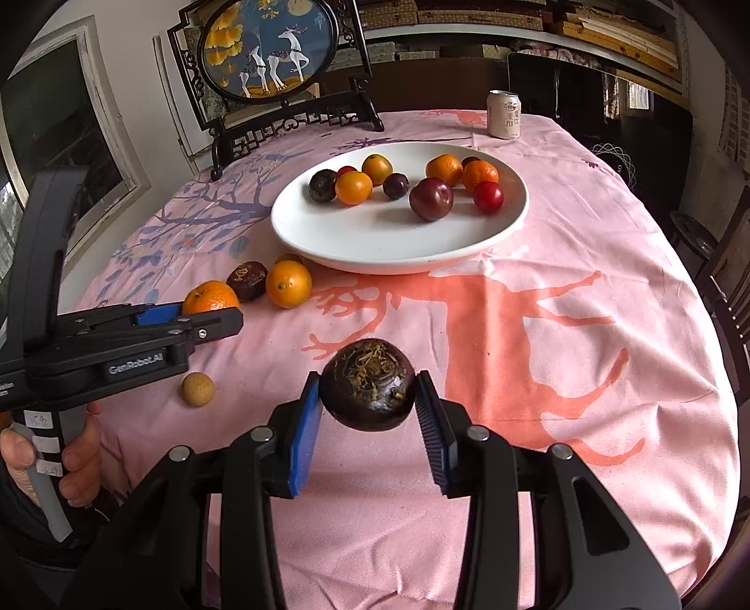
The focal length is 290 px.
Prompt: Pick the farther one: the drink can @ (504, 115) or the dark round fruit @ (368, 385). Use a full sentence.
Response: Of the two, the drink can @ (504, 115) and the dark round fruit @ (368, 385), the farther is the drink can.

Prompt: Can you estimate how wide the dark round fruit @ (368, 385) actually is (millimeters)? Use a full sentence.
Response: The real-world width of the dark round fruit @ (368, 385) is close to 37 mm.

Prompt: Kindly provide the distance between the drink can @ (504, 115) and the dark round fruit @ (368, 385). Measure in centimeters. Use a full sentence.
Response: Taking depth into account, the drink can @ (504, 115) and the dark round fruit @ (368, 385) are 51.1 cm apart.

